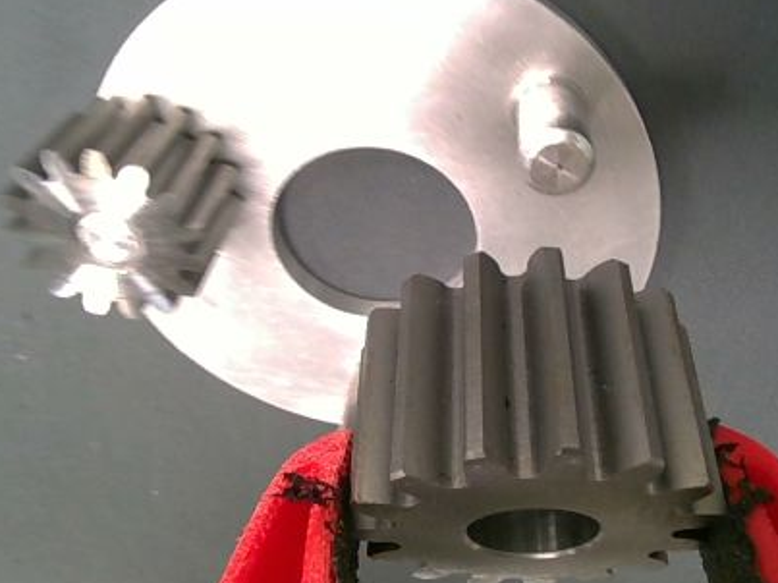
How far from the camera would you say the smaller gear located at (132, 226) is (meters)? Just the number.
0.147
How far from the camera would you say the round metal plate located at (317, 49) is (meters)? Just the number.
0.153
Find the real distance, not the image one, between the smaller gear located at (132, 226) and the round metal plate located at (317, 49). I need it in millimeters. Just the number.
52
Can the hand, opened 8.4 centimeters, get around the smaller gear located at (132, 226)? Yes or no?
Yes.
